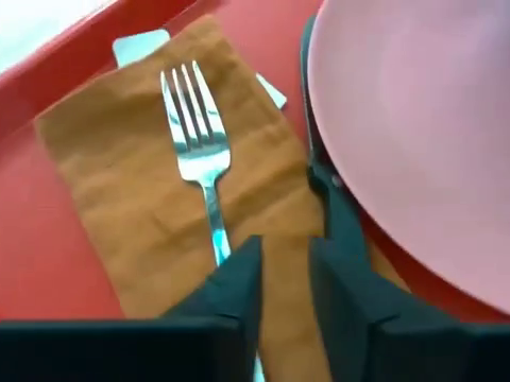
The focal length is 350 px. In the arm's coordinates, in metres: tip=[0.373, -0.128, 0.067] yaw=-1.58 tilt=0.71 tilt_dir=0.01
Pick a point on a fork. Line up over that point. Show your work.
Fork: at (197, 149)
Where the gripper would land: (283, 275)
Gap right in the picture ≈ -0.043 m
Gap up in the picture ≈ 0.066 m
Picture right, in the arm's axes = (cos(yaw), sin(yaw)) = (cos(-1.58), sin(-1.58)) = (-0.009, -1.000)
Picture up, in the arm's axes = (-sin(yaw), cos(yaw)) = (1.000, -0.009)
Move = gap right × picture right + gap up × picture up = -0.043 × (-0.009, -1.000) + 0.066 × (1.000, -0.009) = (0.066, 0.042) m
Target = tip + move = (0.373, -0.128) + (0.066, 0.042) = (0.439, -0.086) m
Length of the move = √(0.066² + 0.042²) = 0.078 m
Lined up already (within 0.02 m)? 0.078 ≥ 0.02, so no
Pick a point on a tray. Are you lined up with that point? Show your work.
Tray: at (1, 223)
Where the gripper would land: (283, 275)
Gap right in the picture ≈ -0.154 m
Gap up in the picture ≈ 0.033 m
Picture right, in the arm's axes = (cos(yaw), sin(yaw)) = (cos(-1.58), sin(-1.58)) = (-0.009, -1.000)
Picture up, in the arm's axes = (-sin(yaw), cos(yaw)) = (1.000, -0.009)
Move = gap right × picture right + gap up × picture up = -0.154 × (-0.009, -1.000) + 0.033 × (1.000, -0.009) = (0.034, 0.154) m
Target = tip + move = (0.373, -0.128) + (0.034, 0.154) = (0.407, 0.026) m
Length of the move = √(0.034² + 0.154²) = 0.158 m
Lined up (within 0.02 m)? 0.158 ≥ 0.02, so no
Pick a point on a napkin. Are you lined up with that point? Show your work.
Napkin: at (165, 180)
Where the gripper would land: (283, 275)
Gap right in the picture ≈ -0.059 m
Gap up in the picture ≈ 0.049 m
Picture right, in the arm's axes = (cos(yaw), sin(yaw)) = (cos(-1.58), sin(-1.58)) = (-0.009, -1.000)
Picture up, in the arm's axes = (-sin(yaw), cos(yaw)) = (1.000, -0.009)
Move = gap right × picture right + gap up × picture up = -0.059 × (-0.009, -1.000) + 0.049 × (1.000, -0.009) = (0.050, 0.059) m
Target = tip + move = (0.373, -0.128) + (0.050, 0.059) = (0.423, -0.069) m
Length of the move = √(0.050² + 0.059²) = 0.077 m
Lined up (within 0.02 m)? 0.077 ≥ 0.02, so no
